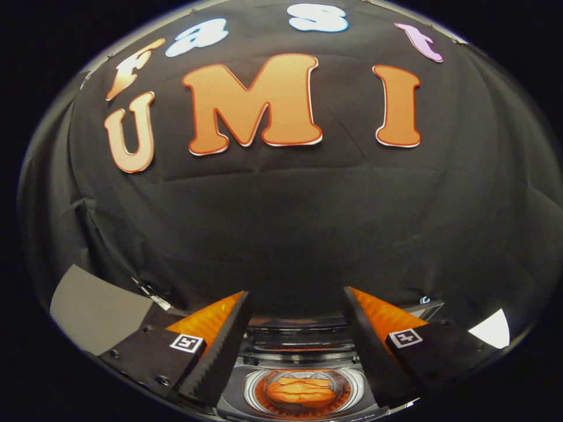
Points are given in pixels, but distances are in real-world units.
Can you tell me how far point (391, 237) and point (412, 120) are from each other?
19.09 inches

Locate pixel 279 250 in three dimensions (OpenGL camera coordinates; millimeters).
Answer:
(-8, -160, -654)

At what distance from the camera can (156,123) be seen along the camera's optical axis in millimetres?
434

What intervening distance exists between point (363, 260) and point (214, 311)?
688mm

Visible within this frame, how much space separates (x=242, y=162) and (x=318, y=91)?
309 millimetres

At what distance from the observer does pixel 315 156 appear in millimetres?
490

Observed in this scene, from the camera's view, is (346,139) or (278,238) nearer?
(346,139)

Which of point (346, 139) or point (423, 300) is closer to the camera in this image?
point (346, 139)

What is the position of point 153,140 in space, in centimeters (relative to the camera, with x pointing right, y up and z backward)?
(-42.2, 26.3, -46.3)

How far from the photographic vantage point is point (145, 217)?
0.62 metres

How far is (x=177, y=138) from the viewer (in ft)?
1.52

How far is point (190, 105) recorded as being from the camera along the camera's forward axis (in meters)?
0.41

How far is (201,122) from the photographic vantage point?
17.34 inches

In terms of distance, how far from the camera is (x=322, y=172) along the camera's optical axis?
514 millimetres

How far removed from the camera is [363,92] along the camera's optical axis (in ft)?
1.25

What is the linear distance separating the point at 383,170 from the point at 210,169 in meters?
0.51

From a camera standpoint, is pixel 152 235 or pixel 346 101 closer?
pixel 346 101
